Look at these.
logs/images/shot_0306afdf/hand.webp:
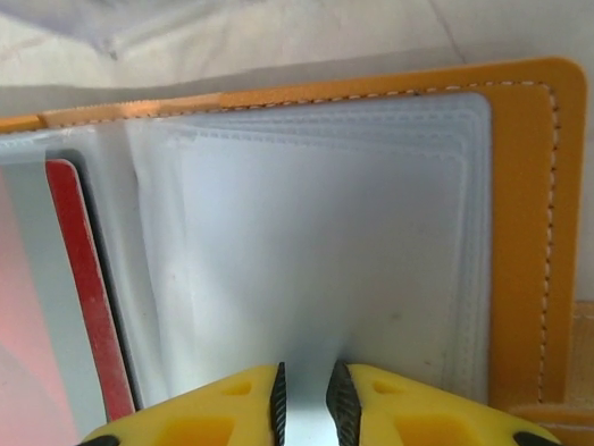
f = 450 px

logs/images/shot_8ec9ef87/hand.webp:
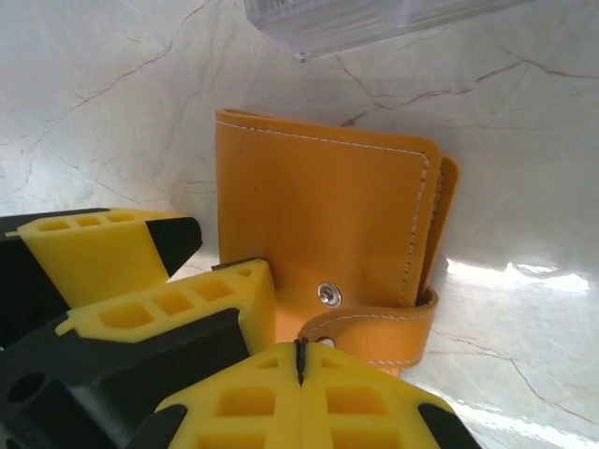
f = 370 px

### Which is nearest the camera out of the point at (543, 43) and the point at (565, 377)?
point at (543, 43)

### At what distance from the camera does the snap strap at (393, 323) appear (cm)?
10.2

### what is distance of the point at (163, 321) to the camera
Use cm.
8.4

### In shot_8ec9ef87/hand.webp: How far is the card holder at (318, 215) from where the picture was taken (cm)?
11.1

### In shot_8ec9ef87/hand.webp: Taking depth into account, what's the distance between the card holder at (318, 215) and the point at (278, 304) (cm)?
4.0

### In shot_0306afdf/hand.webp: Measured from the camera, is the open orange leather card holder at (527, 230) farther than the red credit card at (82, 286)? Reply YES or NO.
NO

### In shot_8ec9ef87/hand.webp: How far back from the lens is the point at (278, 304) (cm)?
13.3

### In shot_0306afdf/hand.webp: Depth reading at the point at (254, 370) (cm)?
8.5

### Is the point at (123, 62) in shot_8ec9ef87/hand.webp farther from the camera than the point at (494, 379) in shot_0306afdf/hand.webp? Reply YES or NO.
YES

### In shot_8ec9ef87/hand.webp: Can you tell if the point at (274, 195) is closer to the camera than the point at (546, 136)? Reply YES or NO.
NO

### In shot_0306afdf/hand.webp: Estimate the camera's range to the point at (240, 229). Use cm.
8.8

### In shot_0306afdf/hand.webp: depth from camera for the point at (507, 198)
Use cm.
7.2

